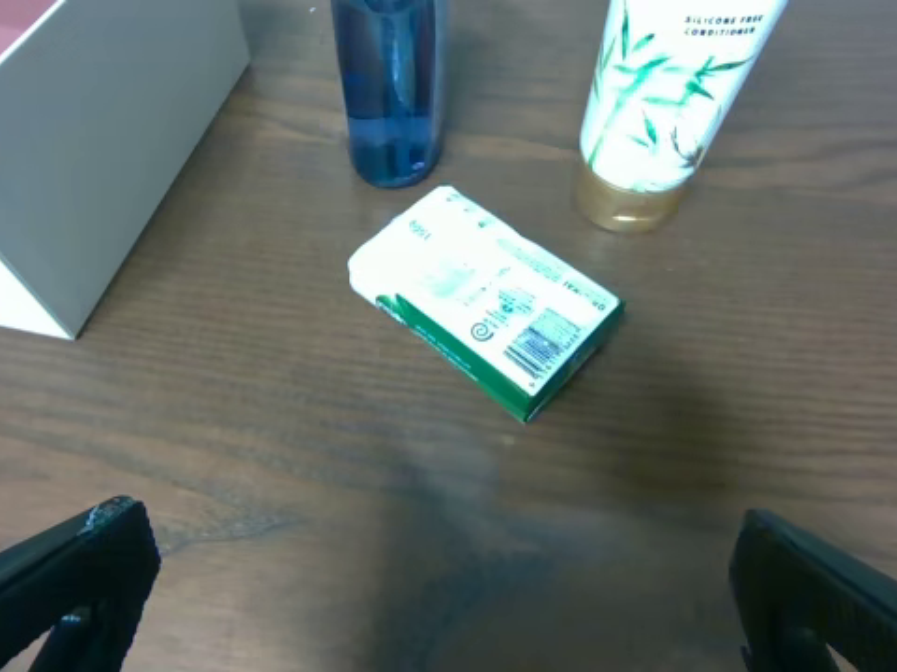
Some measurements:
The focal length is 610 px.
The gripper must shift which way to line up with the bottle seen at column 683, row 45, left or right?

right

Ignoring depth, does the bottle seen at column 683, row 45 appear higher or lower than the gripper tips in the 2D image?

Higher.

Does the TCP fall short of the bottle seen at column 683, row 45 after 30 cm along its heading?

No.

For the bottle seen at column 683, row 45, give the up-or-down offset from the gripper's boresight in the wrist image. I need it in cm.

7.5 up

